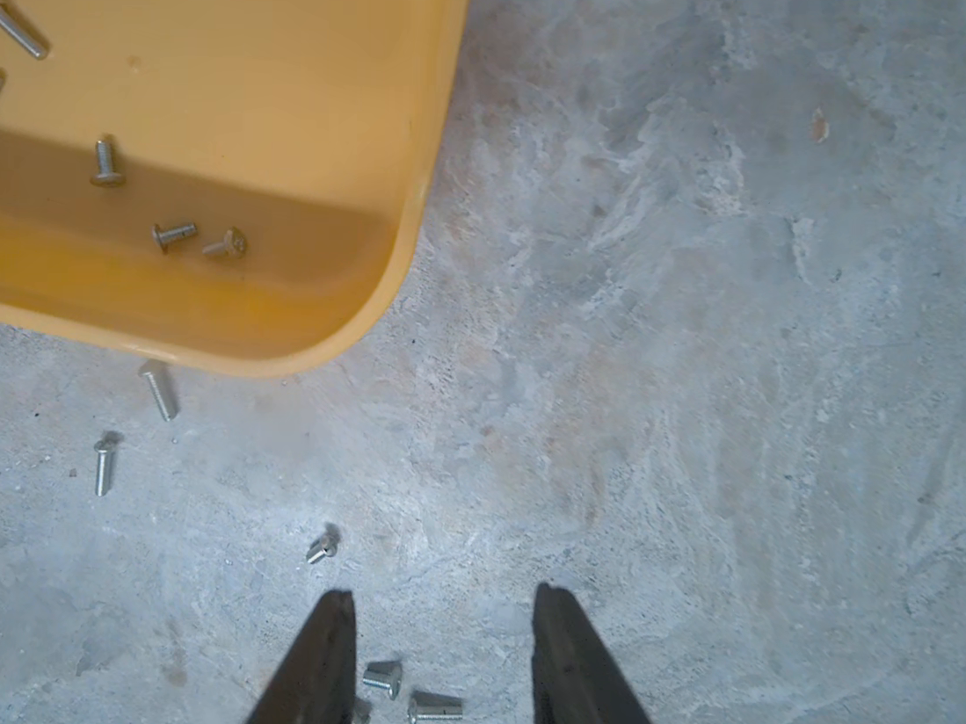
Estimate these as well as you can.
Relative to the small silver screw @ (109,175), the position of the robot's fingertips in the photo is lower.
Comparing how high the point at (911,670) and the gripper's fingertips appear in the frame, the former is lower.
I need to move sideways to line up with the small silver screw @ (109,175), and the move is 13 cm to the left.
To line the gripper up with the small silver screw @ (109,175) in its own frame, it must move 2 cm up.
